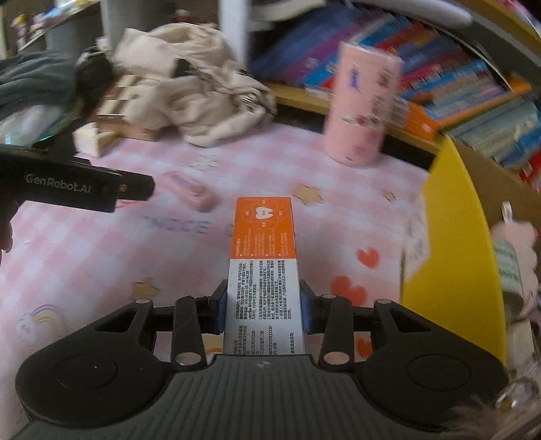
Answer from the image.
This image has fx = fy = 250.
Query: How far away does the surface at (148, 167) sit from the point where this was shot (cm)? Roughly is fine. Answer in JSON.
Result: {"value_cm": 32}
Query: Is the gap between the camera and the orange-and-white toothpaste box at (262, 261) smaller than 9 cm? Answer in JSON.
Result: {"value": false}
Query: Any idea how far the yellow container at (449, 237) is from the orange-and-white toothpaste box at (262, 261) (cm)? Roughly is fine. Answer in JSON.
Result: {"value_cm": 14}
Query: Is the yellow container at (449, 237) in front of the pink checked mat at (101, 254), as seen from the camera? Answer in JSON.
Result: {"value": true}
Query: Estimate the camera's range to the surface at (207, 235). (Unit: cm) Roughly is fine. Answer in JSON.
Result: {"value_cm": 25}
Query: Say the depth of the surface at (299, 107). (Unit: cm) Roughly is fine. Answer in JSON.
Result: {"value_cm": 40}
